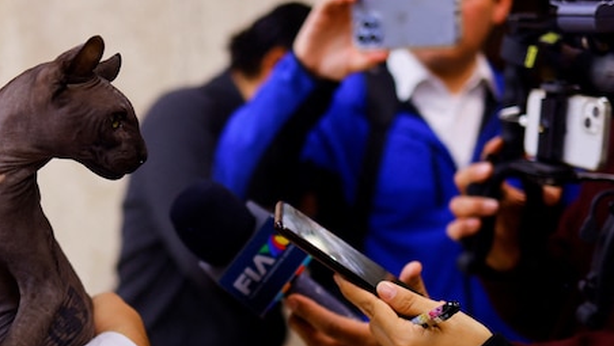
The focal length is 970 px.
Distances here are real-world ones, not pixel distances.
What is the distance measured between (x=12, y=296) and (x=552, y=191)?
1086 millimetres

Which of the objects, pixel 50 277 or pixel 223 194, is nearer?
pixel 50 277

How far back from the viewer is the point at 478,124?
2124 mm

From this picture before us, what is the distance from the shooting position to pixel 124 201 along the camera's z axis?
4.28 ft

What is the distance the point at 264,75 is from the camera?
6.39 ft

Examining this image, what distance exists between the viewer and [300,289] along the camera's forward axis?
4.08 ft

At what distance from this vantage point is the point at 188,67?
163 centimetres

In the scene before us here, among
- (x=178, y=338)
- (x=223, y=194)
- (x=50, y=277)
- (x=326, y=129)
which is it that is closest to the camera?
(x=50, y=277)

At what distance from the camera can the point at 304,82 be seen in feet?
5.17

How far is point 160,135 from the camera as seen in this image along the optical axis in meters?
1.23

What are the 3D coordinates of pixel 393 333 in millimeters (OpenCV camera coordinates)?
(90, 169, 1034)

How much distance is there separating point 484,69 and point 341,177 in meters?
0.47

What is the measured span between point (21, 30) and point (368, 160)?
3.05ft

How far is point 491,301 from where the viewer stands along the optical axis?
1709 mm

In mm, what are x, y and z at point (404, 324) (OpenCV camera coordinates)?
(101, 159, 1029)

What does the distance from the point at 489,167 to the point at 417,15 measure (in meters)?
0.28

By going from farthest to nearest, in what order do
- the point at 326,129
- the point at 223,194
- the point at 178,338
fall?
the point at 326,129 → the point at 178,338 → the point at 223,194

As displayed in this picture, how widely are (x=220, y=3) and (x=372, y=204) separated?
1.98 ft

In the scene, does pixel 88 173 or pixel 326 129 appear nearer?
pixel 88 173

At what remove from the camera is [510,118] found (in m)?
1.65

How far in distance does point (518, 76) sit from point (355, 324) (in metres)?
0.61

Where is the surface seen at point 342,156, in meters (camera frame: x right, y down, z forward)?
(0.07, -0.03, 1.98)

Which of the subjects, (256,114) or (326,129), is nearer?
(256,114)
